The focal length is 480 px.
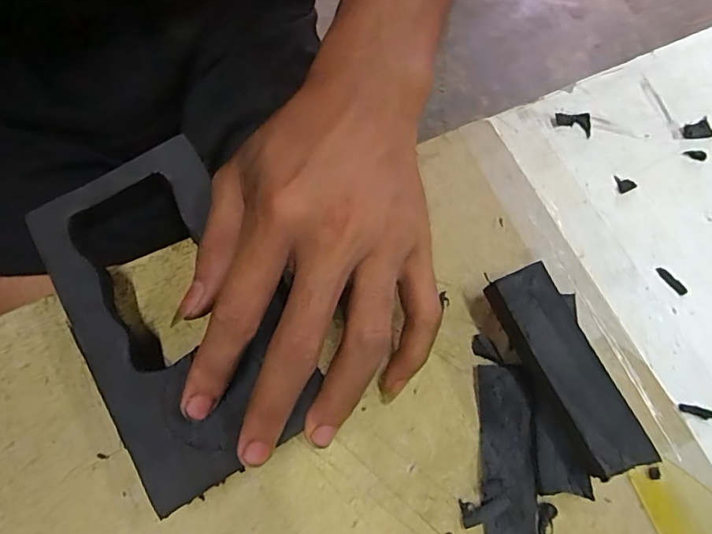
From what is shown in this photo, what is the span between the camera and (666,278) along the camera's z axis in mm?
237

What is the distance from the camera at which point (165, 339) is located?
0.721 feet

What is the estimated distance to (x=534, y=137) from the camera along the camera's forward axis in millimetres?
260

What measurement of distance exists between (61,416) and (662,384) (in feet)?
0.872

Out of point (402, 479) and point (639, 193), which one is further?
point (639, 193)

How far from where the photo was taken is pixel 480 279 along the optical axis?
0.760ft

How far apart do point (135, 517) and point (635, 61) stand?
34.1 centimetres

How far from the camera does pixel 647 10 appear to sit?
1247 mm

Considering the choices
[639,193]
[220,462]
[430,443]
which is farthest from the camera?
[639,193]

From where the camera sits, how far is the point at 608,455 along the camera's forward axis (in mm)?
181

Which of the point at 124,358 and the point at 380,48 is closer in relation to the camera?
the point at 124,358

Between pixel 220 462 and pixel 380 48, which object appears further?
pixel 380 48

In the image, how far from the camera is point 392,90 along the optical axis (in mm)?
216

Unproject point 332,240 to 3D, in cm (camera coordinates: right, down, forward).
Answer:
(-0.9, -1.0, 17.5)

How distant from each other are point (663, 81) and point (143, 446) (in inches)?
12.54

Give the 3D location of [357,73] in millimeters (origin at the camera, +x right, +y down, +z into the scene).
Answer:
(1, -85, 210)

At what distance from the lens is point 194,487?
0.610 feet

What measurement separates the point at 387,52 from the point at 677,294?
6.98 inches

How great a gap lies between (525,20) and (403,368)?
48.43 inches

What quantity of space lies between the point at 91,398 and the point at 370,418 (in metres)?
0.123

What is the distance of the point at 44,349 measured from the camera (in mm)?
215

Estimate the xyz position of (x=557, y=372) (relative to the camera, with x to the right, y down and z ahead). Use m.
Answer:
(0.076, 0.040, 0.189)

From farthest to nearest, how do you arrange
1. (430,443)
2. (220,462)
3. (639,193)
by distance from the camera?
(639,193), (430,443), (220,462)
